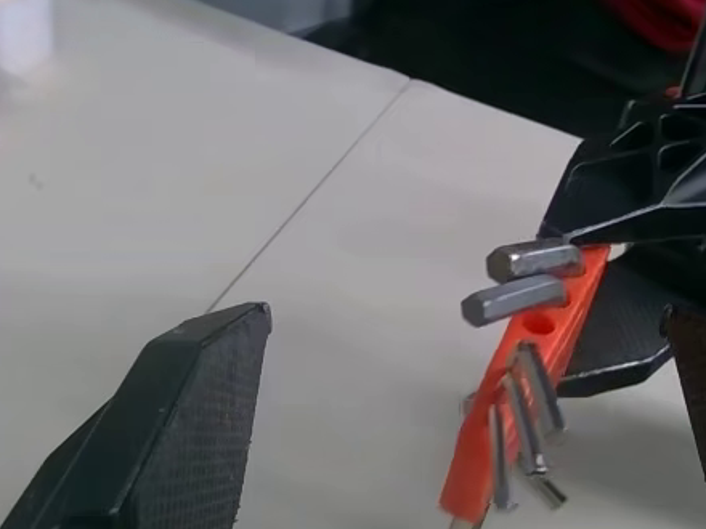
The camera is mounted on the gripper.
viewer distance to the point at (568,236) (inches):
4
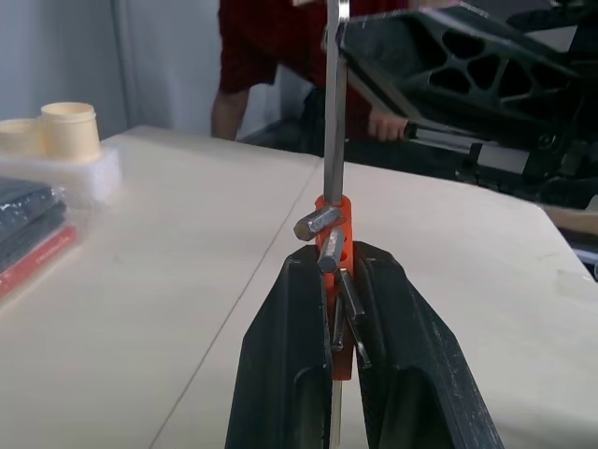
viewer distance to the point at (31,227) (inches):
13
